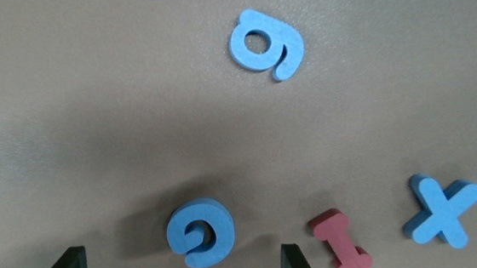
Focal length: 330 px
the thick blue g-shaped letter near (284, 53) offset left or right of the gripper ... right 4.6 centimeters
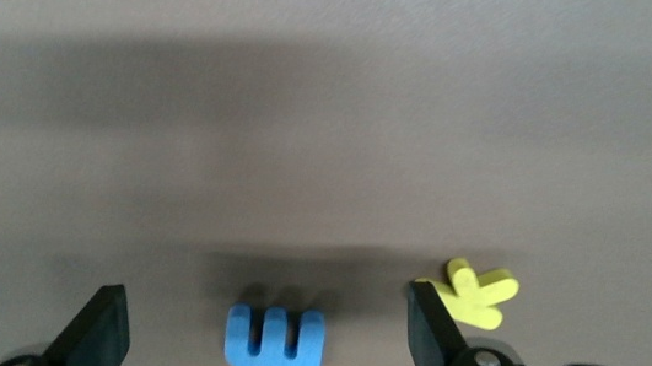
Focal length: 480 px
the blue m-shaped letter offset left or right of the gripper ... left 0.7 centimeters
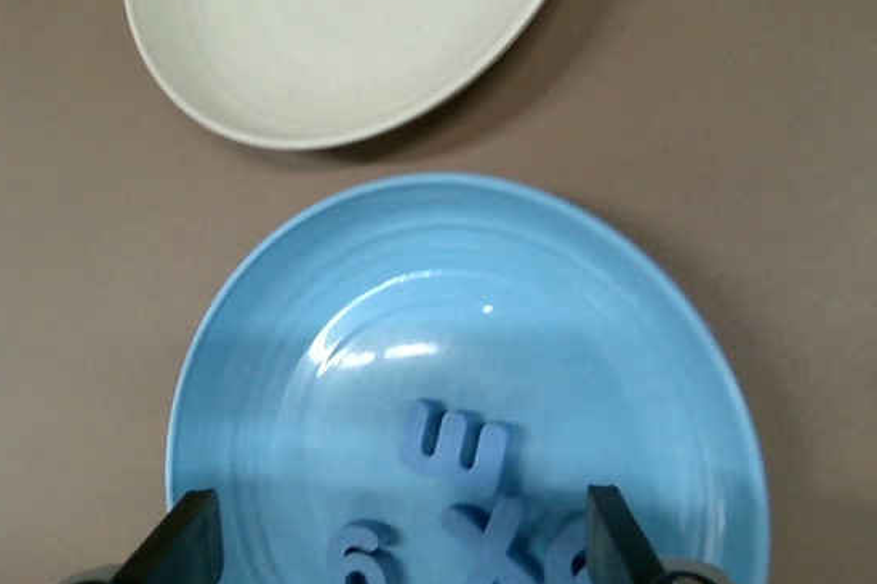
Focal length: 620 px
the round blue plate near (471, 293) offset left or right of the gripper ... right 2.0 centimeters
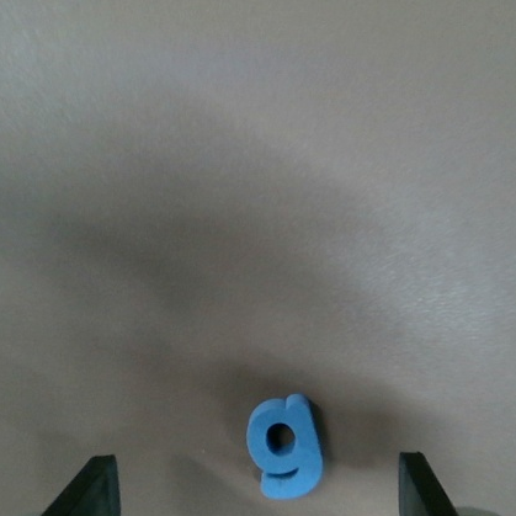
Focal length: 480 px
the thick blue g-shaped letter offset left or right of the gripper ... right 1.1 centimeters
